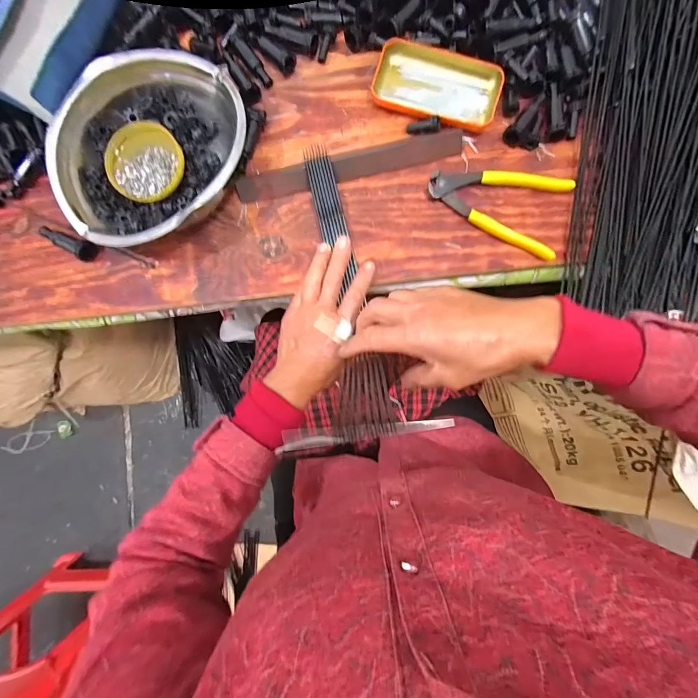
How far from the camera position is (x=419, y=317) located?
287 millimetres

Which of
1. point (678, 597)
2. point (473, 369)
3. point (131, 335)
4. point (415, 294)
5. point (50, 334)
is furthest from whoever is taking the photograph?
point (131, 335)

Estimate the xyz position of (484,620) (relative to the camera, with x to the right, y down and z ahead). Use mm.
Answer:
(67, 133, 170)

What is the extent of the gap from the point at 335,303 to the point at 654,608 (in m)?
0.315

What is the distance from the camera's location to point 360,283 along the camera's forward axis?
386mm

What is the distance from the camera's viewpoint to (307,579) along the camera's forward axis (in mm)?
219

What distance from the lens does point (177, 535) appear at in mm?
295

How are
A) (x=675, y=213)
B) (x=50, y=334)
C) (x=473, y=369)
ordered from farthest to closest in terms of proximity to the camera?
(x=50, y=334) → (x=675, y=213) → (x=473, y=369)

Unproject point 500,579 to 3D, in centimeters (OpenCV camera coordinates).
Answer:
(8.4, 12.7, 19.1)

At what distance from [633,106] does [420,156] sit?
9.54 inches

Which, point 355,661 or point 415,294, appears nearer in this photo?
point 355,661

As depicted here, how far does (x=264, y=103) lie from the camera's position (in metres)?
0.428

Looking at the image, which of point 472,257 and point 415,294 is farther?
point 472,257

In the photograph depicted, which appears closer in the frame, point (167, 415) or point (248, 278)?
point (248, 278)

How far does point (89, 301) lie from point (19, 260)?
107mm

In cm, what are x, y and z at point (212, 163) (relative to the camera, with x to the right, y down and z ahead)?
(-16.0, -21.7, 40.4)

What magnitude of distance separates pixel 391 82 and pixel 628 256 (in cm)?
34.5

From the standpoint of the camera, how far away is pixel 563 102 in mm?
412

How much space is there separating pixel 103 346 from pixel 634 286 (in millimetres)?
1060

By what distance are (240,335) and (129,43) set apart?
2.421ft

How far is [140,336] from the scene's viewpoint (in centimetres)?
98.0

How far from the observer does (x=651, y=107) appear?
388mm

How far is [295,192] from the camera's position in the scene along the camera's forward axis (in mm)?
412
